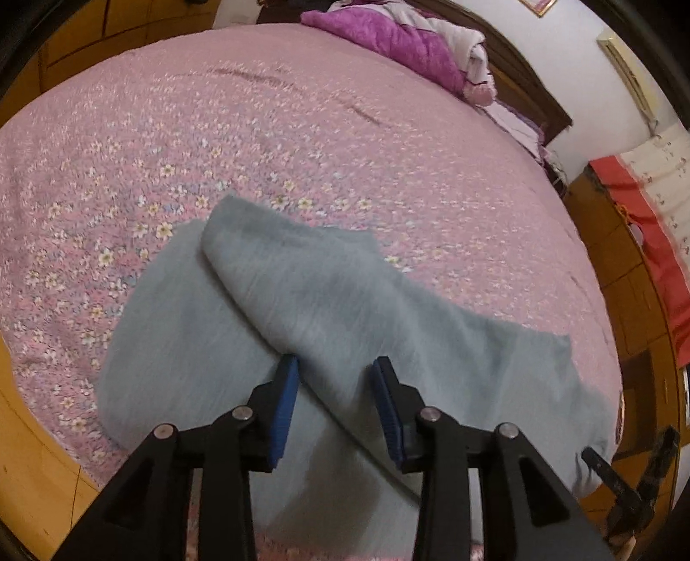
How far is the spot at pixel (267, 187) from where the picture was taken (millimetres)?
It's 164 millimetres away.
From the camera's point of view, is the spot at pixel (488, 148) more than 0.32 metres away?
yes
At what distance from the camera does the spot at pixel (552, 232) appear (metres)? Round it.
Close to 0.46 metres.
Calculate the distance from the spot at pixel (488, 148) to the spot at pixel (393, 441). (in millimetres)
I get 699 millimetres.
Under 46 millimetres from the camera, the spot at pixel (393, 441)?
no
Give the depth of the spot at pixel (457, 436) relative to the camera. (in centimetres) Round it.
That's 6 centimetres.
